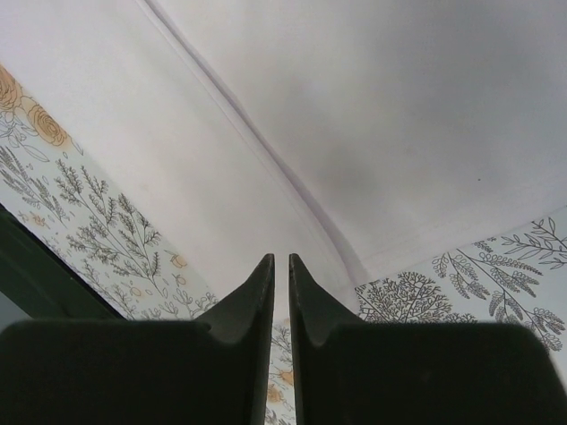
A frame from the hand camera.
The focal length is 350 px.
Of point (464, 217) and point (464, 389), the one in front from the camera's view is point (464, 389).
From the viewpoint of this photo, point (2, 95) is twenty-two centimetres away.
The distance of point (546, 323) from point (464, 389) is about nineteen centimetres.
